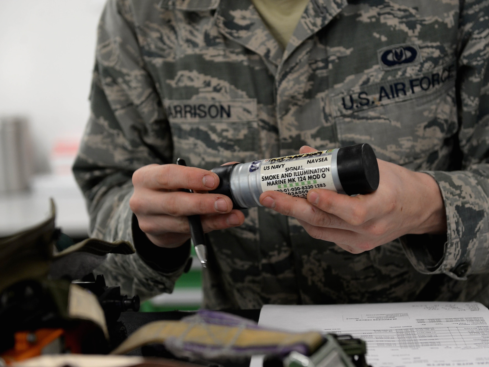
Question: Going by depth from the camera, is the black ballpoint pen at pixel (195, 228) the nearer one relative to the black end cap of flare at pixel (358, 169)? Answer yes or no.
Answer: No

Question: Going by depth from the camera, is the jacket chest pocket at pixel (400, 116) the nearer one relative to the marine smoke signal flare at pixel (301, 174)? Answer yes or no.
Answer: No

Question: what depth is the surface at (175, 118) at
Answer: It's about 68.8 cm away.

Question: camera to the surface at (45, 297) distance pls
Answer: About 38.9 cm from the camera.

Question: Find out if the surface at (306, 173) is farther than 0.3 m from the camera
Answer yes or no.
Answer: Yes

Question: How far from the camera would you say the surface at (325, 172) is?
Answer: That's 45.6 cm.

